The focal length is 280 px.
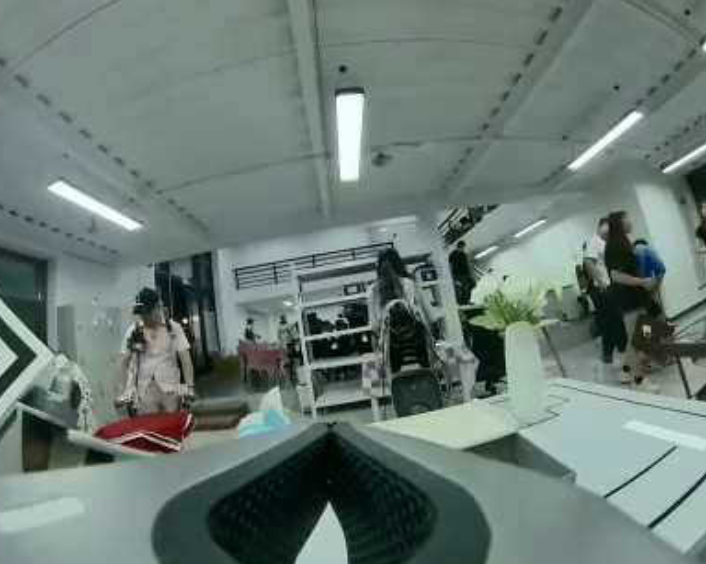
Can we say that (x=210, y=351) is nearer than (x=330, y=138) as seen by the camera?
No

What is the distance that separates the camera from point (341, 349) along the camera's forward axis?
350.3 cm

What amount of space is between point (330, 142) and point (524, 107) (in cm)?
193.1

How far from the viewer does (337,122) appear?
1959mm

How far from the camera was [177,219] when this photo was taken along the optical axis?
124.99 inches

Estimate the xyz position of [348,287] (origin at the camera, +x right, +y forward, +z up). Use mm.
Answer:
(-60, 3727, -74)

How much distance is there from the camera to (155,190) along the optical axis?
8.776ft

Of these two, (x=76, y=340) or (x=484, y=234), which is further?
(x=484, y=234)

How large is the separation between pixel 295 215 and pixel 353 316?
1.748m

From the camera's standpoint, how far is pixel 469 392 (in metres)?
2.005

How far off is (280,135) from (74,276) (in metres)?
3.738

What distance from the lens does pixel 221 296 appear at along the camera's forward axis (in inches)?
156.58

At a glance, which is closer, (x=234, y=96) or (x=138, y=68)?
(x=138, y=68)

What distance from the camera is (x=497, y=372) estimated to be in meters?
2.233

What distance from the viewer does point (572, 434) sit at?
39.0 cm

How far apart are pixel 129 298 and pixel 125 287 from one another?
208 millimetres

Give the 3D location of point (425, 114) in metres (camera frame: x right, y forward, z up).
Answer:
(0.736, 2.497, 1.649)

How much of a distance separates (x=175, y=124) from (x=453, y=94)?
2473mm

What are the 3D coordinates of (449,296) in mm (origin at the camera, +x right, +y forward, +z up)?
(1360, 3829, -203)

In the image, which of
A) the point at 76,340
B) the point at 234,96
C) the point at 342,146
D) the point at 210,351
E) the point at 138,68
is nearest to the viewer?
the point at 138,68

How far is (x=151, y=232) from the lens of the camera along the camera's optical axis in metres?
3.401

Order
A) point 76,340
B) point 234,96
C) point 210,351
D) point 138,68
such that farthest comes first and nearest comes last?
1. point 210,351
2. point 76,340
3. point 234,96
4. point 138,68

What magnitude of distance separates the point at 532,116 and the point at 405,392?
121.09 inches
